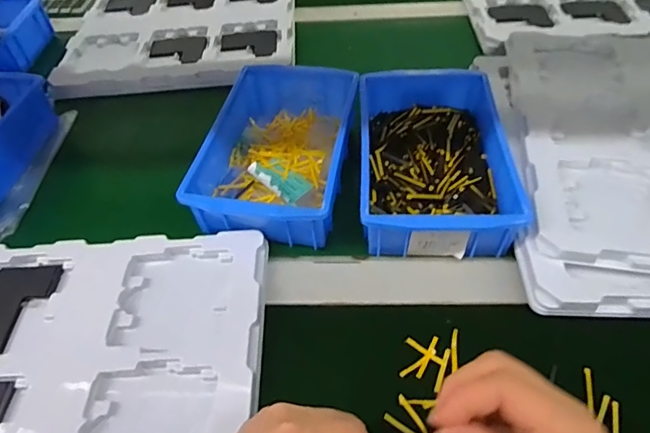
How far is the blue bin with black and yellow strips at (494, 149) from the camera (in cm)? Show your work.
Opposite edges: (446, 69), (446, 257)
Actual size ≈ 18.2 cm
Size in the image = 257 - 69 = 188 px
Focal length ≈ 460 px
Depth = focal length · actual size / size in the image = 460 · 18.2 / 188 = 44.5 cm
